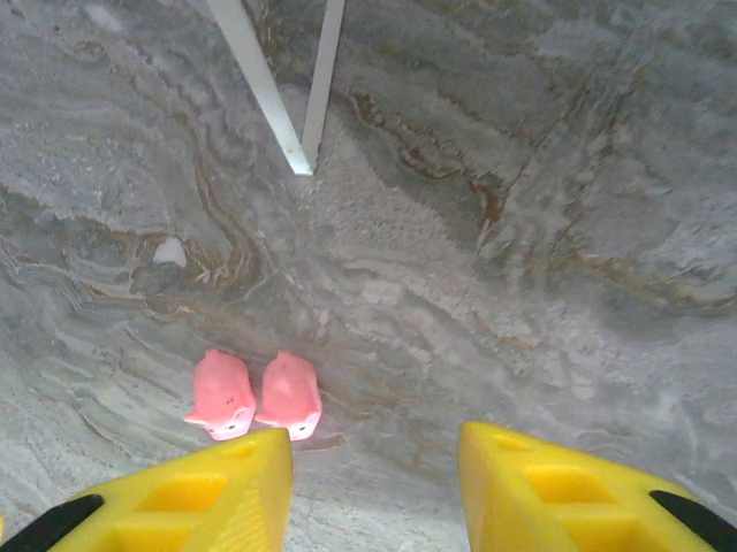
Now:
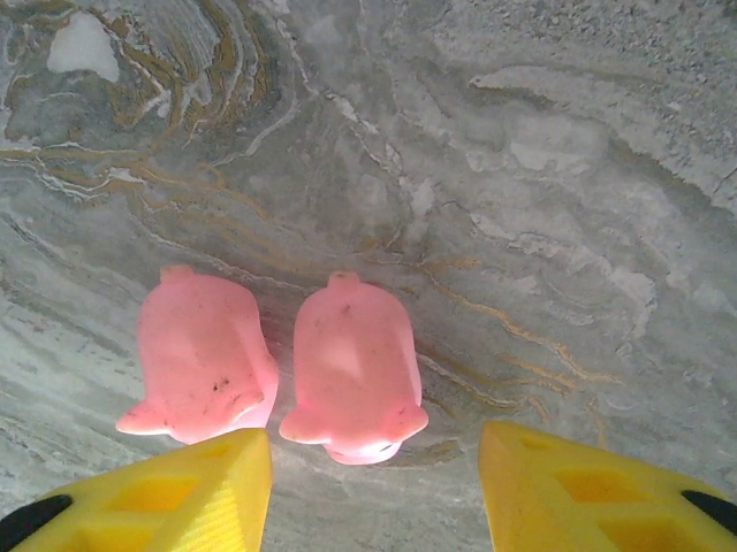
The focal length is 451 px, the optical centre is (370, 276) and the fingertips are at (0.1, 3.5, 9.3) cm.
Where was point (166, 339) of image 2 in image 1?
[206, 381]
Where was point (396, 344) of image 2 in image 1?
[306, 381]
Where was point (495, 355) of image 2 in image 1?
[359, 390]
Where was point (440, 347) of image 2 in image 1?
[333, 387]
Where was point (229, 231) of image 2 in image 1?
[235, 334]
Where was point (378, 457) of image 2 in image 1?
[299, 435]
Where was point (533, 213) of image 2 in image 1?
[373, 323]
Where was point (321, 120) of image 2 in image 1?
[278, 283]
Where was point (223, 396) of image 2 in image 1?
[230, 406]
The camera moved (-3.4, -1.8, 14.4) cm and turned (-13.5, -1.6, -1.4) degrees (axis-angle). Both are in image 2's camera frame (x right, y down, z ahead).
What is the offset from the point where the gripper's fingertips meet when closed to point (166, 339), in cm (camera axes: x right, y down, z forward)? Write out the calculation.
In image 1: (206, 381)
Lens distortion: small
Without the rotation = (206, 381) rotated by (13.5, 1.6, 1.4) degrees = (223, 269)
Disparity in y = 269 − 339 = -70 px
Pixels from centre = 269 − 276 = -7 px
Depth = (focal length × move down − pixels from centre × move ahead) / disparity = (451 × (-1.8) − (-7) × 14.4) / (-70) = (-811.8 − (-100.8)) / (-70) = -711 / (-70) = 10.2 cm
Right of the camera = (x − centre x) × depth / focal length = (166 − 370) × 10.2 / 451 = -4.6 cm
Down from the camera = (y − centre y) × depth / focal length = (339 − 276) × 10.2 / 451 = 1.4 cm
From the fingertips = (right, down, depth) − fingertips = (-4.6, 1.4, 10.2) − (0.1, 3.5, 9.3) = (-4.7, -2.1, 0.9) cm
Between the fingers? no
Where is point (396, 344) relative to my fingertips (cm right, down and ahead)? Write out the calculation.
In image 1: (306, 381)
Lens distortion: small
Without the rotation = (306, 381) rotated by (13.5, 1.6, 1.4) degrees = (319, 271)
Disparity in x = 319 − 396 = -77 px
Pixels from centre = 319 − 370 = -51 px
Depth = (focal length × move right − pixels from centre × move ahead) / disparity = (451 × (-3.4) − (-51) × 14.4) / (-77) = (-1533.4 − (-734.4)) / (-77) = -799 / (-77) = 10.4 cm
Right of the camera = (x − centre x) × depth / focal length = (396 − 370) × 10.4 / 451 = 0.6 cm
Down from the camera = (y − centre y) × depth / focal length = (344 − 276) × 10.4 / 451 = 1.6 cm
From the fingertips = (right, down, depth) − fingertips = (0.6, 1.6, 10.4) − (0.1, 3.5, 9.3) = (0.5, -1.9, 1.1) cm
Between the fingers? no
